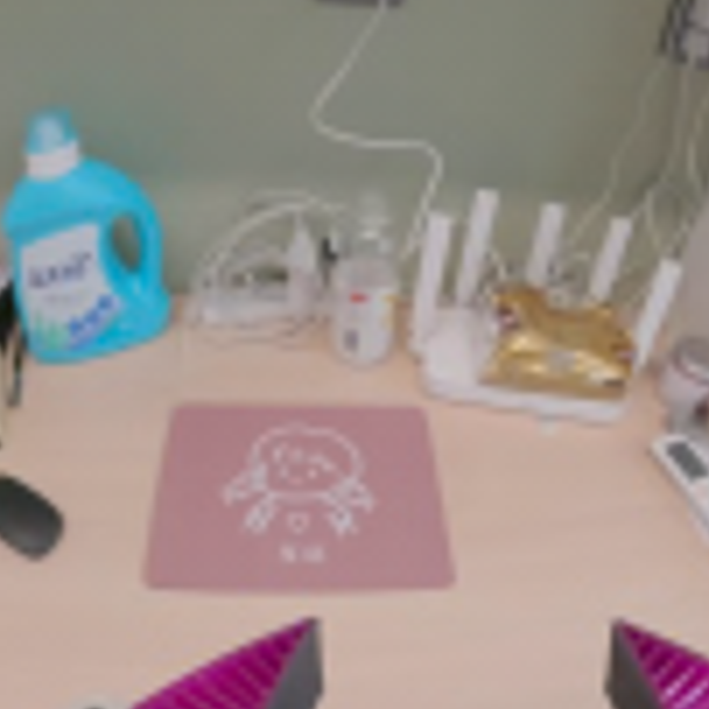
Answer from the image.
Which one is closer to the lens, the spot at column 207, row 17 or the spot at column 242, row 340, in this image? Tell me briefly.
=> The spot at column 207, row 17 is closer.
Where in the image do you see the pink mousepad, and how far from the camera (in centimeters)?
=> column 298, row 494, 54.1 cm
From the camera, how far is the dark mouse? Tell me briefly.
=> Its depth is about 47.9 cm.
Find the desk. Give the pixel, then the depth in centimeters.
=> column 452, row 642, 43.7 cm
Locate the blue bottle with one point.
=> column 94, row 242
